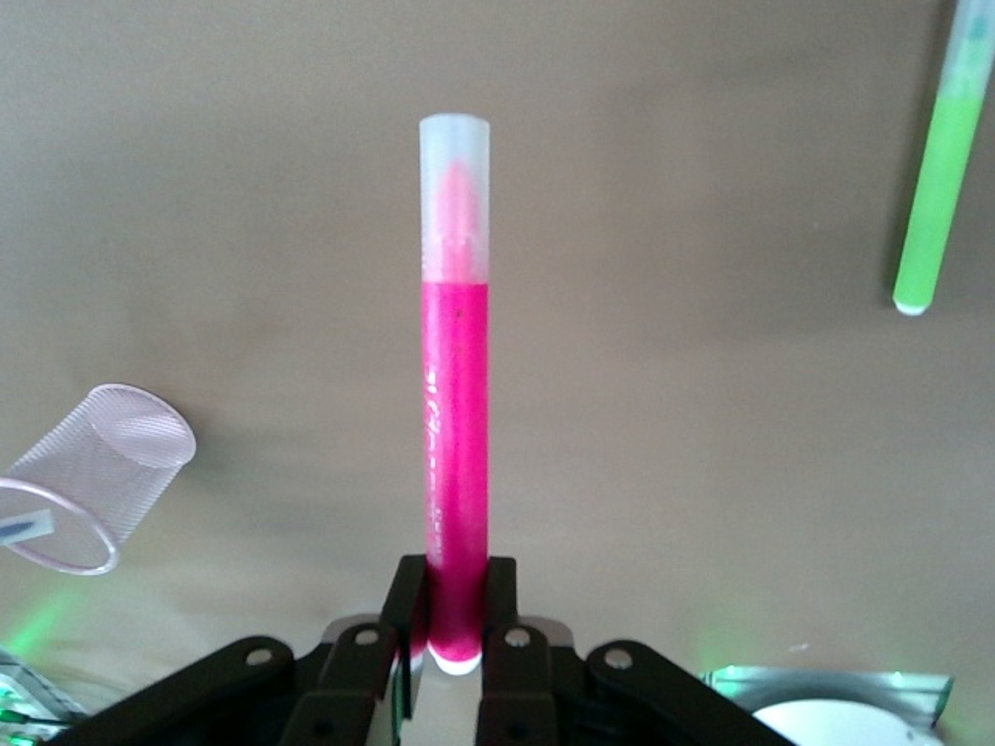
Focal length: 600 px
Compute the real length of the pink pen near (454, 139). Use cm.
13.1

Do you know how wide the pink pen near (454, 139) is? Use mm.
14

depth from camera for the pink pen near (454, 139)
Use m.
0.128

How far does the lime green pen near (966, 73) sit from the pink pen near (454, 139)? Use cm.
22.0

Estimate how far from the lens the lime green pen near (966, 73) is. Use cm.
22.7

